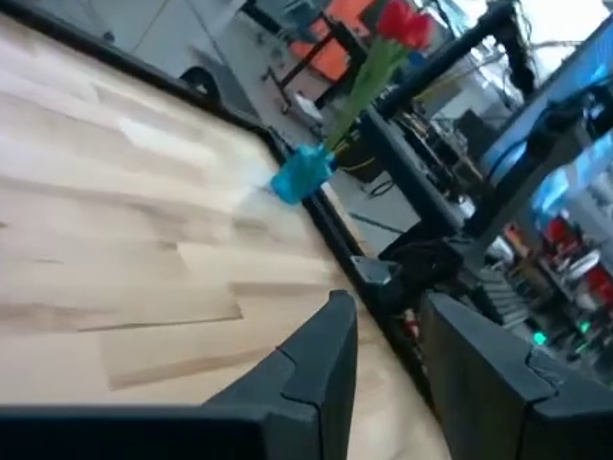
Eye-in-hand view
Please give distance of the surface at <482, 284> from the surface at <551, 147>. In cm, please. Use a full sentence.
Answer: Between the surface at <482, 284> and the surface at <551, 147>, the distance is 47.1 cm.
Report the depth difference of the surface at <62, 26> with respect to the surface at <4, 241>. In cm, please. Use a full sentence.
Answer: Relative to the camera, the surface at <62, 26> is deeper than the surface at <4, 241> by 20.4 cm.
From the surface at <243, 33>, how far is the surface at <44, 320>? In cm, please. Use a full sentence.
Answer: A straight line from the surface at <243, 33> to the surface at <44, 320> would be 557.7 cm long.
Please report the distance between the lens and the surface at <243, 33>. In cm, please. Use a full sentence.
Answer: Seen from the camera, the surface at <243, 33> lies at a depth of 533.6 cm.
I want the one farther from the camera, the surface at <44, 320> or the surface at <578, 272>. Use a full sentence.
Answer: Between the surface at <44, 320> and the surface at <578, 272>, the object deeper in the scene is the surface at <578, 272>.
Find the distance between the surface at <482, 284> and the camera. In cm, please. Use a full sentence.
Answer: Seen from the camera, the surface at <482, 284> lies at a depth of 97.4 cm.
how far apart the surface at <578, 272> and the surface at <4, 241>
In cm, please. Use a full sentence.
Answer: The distance of the surface at <578, 272> from the surface at <4, 241> is about 523.9 cm.
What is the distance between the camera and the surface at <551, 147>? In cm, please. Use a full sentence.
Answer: As far as I can tell, the surface at <551, 147> is 56.9 cm from the camera.
